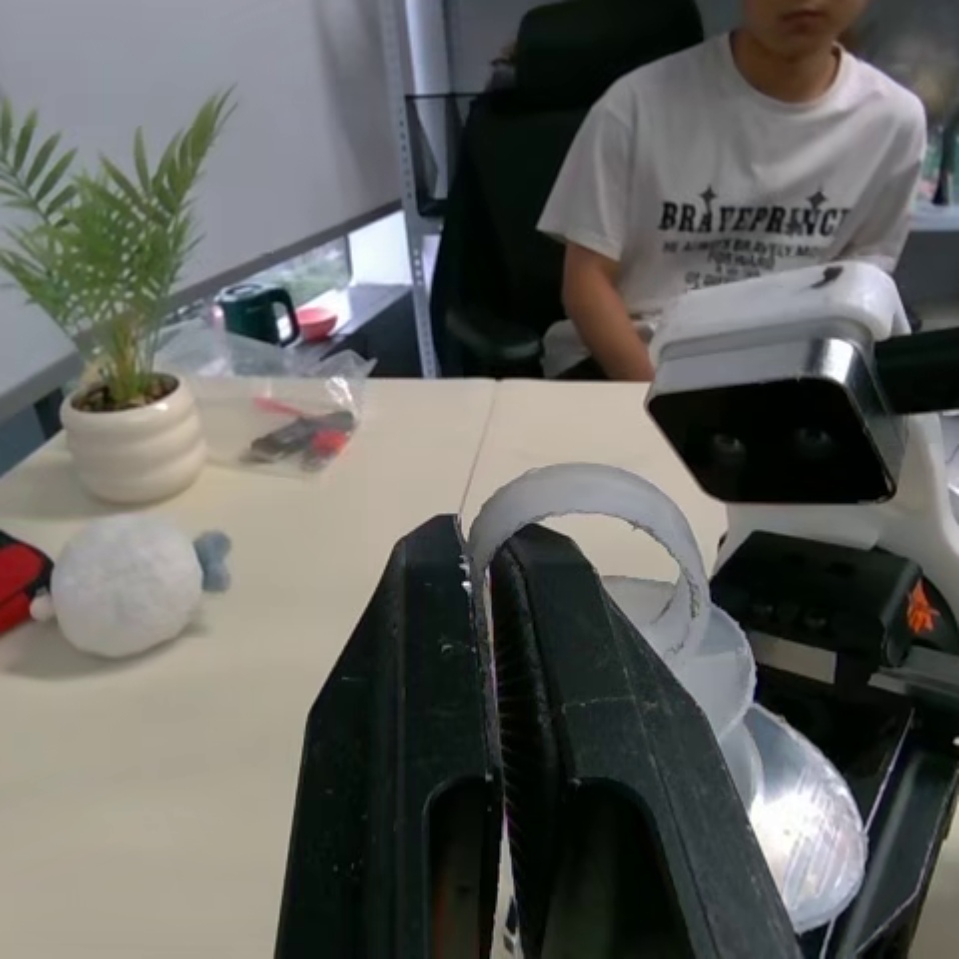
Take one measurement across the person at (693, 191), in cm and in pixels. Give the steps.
Actual size ≈ 49.2 cm
Edges: (566, 249), (912, 93)
Size in the image = √((912 - 566)² + (249 - 93)²) = 380 px
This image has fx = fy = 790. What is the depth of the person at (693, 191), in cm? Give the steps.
Distance from the camera = focal length · actual size / size in the image = 790 · 49.2 / 380 = 102.3 cm
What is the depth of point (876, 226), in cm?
109.6
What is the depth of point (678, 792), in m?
0.060
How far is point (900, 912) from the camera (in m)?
0.123
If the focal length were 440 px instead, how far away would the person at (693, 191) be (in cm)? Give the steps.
Distance from the camera = focal length · actual size / size in the image = 440 · 49.2 / 380 = 57.0 cm
